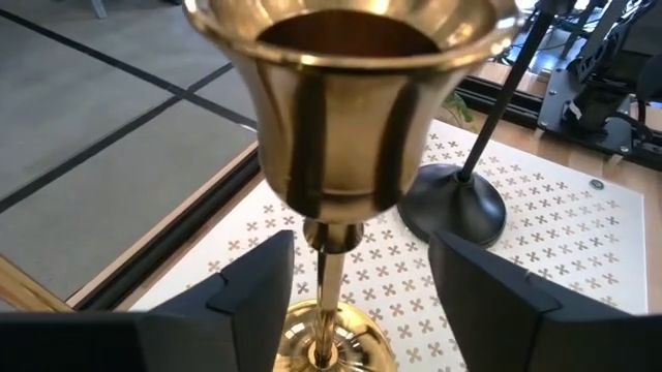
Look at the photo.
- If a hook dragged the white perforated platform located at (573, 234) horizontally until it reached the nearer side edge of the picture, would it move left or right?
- right
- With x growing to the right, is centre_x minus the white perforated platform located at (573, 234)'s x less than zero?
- yes
